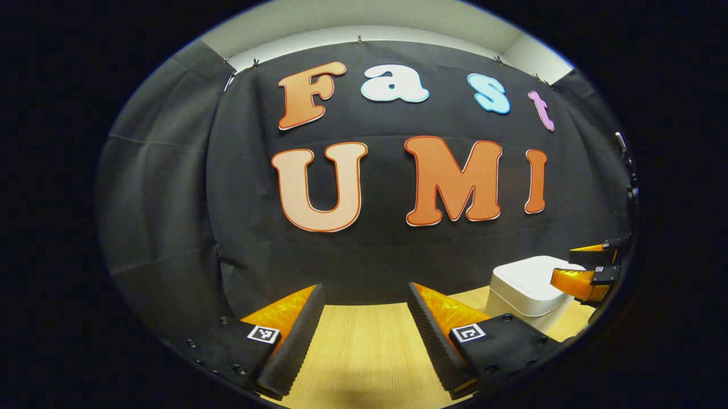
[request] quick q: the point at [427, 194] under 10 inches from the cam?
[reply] No.
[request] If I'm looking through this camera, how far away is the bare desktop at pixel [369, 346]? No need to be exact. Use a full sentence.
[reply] In this image, the depth of the bare desktop at pixel [369, 346] is roughly 16 inches.
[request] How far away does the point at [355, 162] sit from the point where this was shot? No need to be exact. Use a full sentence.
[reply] The distance from the camera to the point at [355, 162] is 21 inches.
